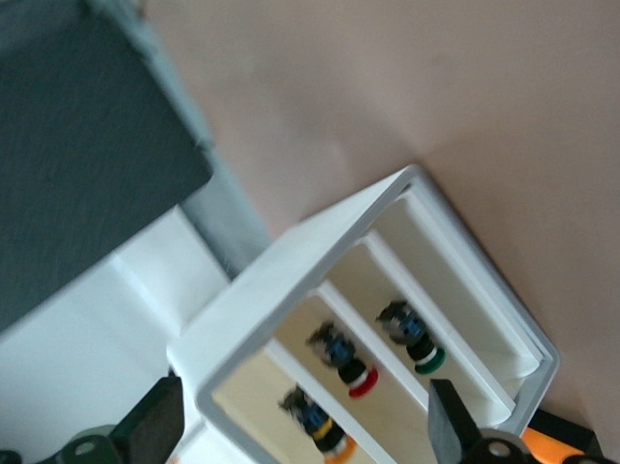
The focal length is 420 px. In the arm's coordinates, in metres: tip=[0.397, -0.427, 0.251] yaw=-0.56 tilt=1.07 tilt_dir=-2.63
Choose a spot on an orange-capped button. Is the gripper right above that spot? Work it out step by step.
Orange-capped button: at (323, 437)
Going straight down, the gripper lands at: (567, 94)
Offset right in the picture ≈ -0.017 m
Offset up in the picture ≈ -0.238 m
Picture right, in the arm's axes = (cos(yaw), sin(yaw)) = (cos(-0.56), sin(-0.56)) = (0.847, -0.531)
Picture up, in the arm's axes = (-sin(yaw), cos(yaw)) = (0.531, 0.847)
Move = offset right * picture right + offset up * picture up = -0.017 * (0.847, -0.531) + (-0.238) * (0.531, 0.847) = (-0.141, -0.193) m
Goal = tip + move = (0.397, -0.427) + (-0.141, -0.193) = (0.256, -0.620) m
Distance to move = sqrt((-0.141)^2 + (-0.193)^2) = 0.239 m
Lined up (within 0.02 m)? 0.239 >= 0.02, so no
